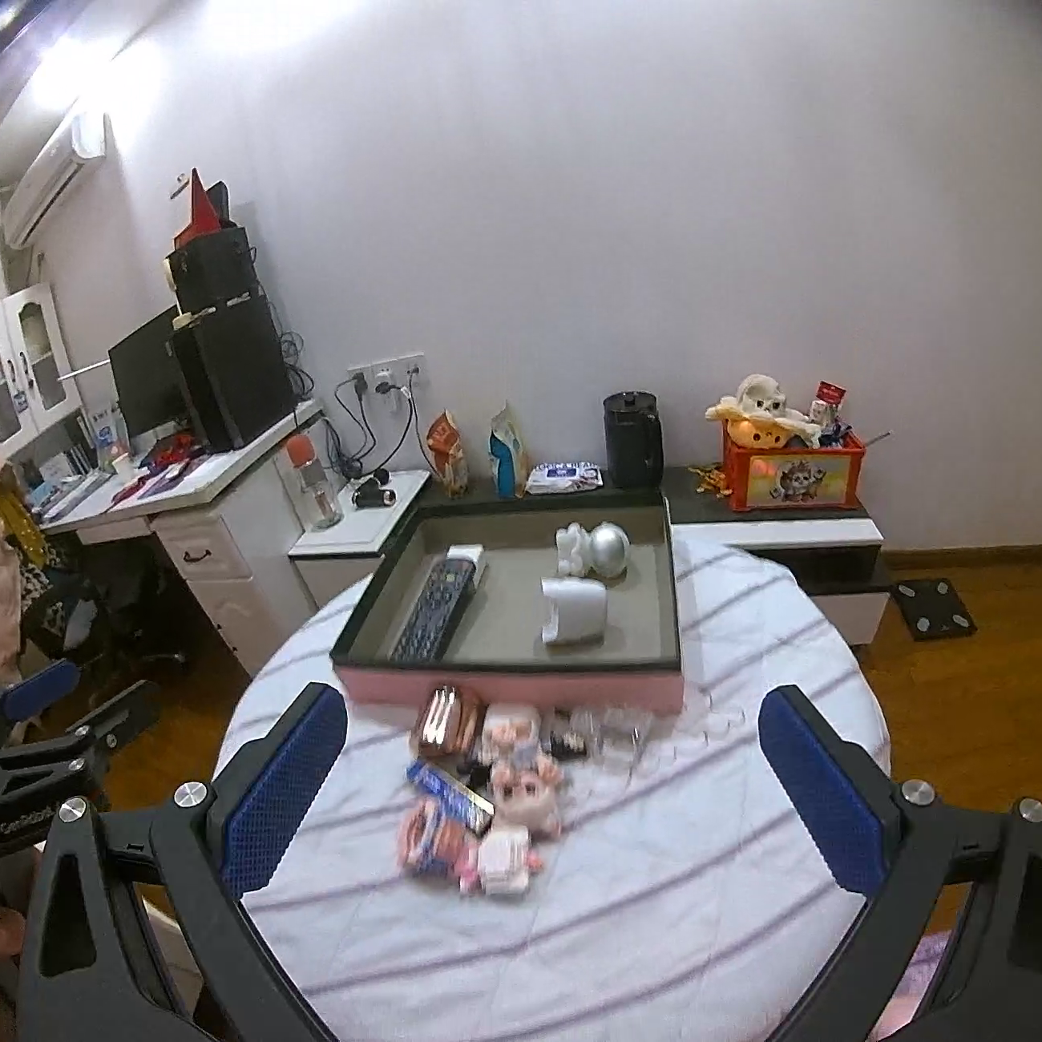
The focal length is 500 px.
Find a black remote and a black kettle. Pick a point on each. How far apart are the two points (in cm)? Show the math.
Black remote: pixel (435, 611), depth ≈ 44.3 cm
Black kettle: pixel (633, 439), depth ≈ 112.6 cm
Offset in the image plane ≈ 43.4 cm
Depth offset = 112.6 − 44.3 = 68.3 cm
Straight-line distance = √(offset in the image plane² + depth offset²) = √(43.4² + 68.3²) = 80.9 cm
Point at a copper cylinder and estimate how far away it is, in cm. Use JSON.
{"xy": [443, 720], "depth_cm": 33.7}
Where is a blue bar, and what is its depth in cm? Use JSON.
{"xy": [451, 794], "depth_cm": 30.8}
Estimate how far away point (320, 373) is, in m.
1.291
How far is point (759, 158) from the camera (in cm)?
80.0
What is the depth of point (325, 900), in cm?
24.8
